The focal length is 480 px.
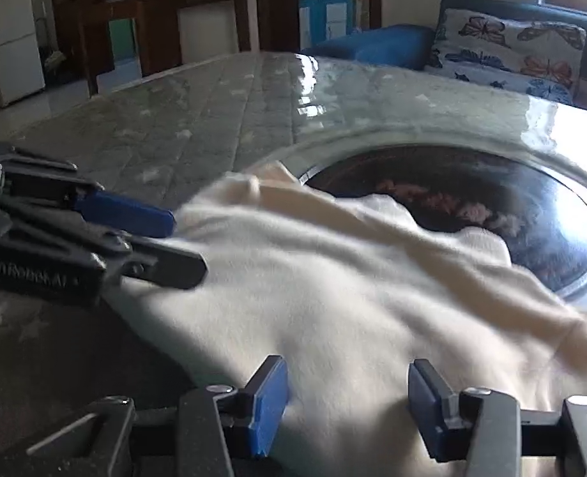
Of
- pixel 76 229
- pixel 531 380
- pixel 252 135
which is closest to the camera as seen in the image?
pixel 531 380

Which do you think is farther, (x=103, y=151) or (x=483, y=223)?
(x=103, y=151)

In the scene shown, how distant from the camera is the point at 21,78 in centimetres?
379.2

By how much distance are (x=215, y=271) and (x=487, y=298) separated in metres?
0.13

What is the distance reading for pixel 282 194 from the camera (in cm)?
30.3

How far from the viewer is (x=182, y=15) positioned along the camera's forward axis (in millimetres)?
2815

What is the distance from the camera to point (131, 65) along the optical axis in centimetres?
401.9

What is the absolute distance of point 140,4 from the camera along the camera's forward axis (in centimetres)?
230.4

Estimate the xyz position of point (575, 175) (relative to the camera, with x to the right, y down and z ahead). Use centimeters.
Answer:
(24.3, -5.7, 35.8)

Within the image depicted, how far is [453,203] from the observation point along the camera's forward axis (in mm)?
332

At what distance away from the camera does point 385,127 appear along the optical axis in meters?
0.46

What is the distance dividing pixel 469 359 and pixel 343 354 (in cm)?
4.9

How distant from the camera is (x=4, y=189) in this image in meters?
0.20

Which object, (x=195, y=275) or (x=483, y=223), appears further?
(x=483, y=223)

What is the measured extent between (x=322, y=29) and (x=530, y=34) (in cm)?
210.7

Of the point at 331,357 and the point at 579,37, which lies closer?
the point at 331,357

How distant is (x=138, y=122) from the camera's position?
1.773ft

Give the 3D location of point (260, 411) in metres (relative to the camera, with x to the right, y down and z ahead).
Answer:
(-0.008, 0.037, 0.098)

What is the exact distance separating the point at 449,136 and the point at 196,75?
0.45 m

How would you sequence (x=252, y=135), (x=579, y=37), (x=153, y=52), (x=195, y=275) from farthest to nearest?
(x=153, y=52), (x=579, y=37), (x=252, y=135), (x=195, y=275)

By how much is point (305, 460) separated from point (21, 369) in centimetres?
16.3

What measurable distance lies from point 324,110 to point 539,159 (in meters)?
0.24

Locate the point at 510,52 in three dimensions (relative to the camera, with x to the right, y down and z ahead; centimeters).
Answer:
(80.7, -72.3, 157.8)
